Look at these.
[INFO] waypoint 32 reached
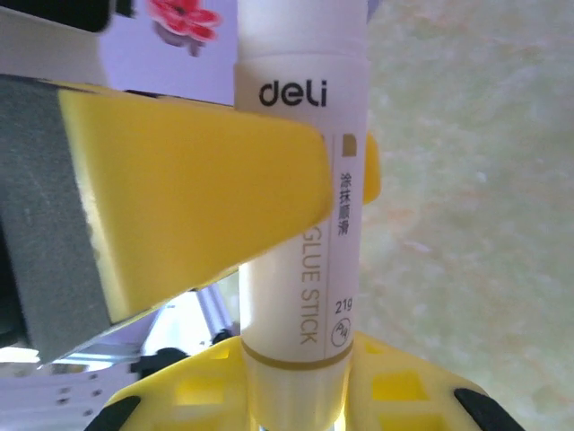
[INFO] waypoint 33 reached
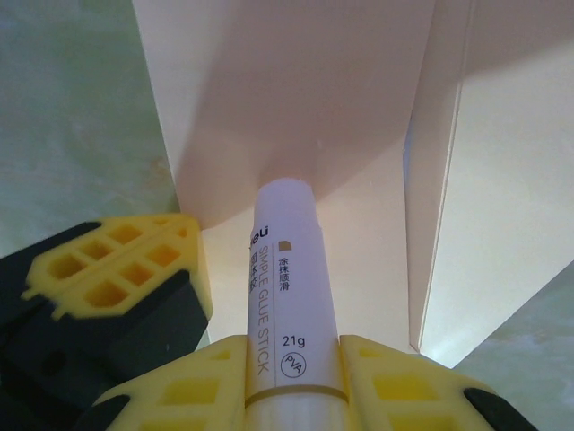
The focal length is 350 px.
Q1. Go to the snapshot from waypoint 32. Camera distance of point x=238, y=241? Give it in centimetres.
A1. approximately 5.0 centimeters

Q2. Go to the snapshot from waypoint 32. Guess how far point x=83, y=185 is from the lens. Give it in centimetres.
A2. approximately 4.6 centimeters

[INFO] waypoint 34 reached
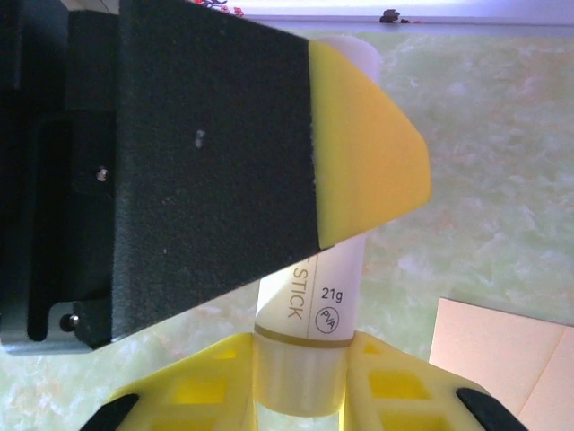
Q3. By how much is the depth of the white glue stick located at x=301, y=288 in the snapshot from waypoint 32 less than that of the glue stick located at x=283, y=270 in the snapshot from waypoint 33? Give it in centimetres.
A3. 3.4 centimeters

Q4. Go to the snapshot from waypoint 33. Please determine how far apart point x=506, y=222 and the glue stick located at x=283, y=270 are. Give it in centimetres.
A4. approximately 10.6 centimeters

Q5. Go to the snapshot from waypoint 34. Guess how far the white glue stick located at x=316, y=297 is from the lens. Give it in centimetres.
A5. approximately 7.9 centimeters

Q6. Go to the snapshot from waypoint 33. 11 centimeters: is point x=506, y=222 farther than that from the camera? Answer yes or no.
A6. yes

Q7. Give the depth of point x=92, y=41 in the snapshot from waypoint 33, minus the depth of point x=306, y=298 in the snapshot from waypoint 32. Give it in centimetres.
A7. 5.8 centimeters

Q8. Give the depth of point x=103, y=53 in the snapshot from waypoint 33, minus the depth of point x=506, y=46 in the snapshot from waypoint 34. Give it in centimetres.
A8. -28.3 centimeters

